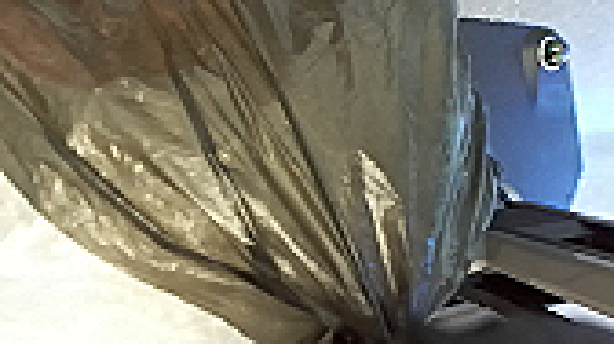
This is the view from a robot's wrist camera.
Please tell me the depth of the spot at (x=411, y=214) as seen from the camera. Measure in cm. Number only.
12.8
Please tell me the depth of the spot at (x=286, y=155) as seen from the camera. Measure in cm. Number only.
13.5
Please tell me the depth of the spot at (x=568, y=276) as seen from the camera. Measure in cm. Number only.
22.6
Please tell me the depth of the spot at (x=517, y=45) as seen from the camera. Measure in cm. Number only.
52.4
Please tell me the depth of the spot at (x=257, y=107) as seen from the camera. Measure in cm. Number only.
13.9
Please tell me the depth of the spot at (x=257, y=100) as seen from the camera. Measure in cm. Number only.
13.9
